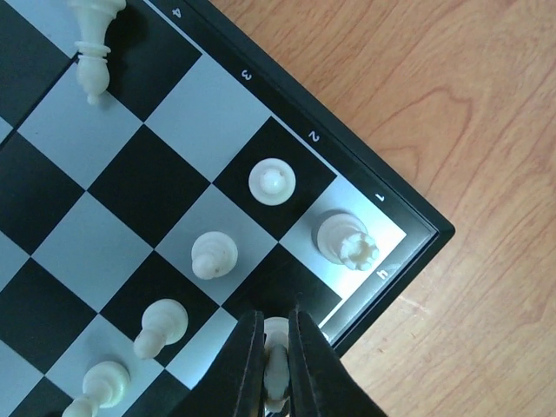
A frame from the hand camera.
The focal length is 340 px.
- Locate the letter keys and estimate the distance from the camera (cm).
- I don't see the letter keys anywhere in the frame.
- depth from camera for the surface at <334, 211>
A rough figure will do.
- 12 centimeters
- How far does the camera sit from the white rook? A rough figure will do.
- 10 centimeters
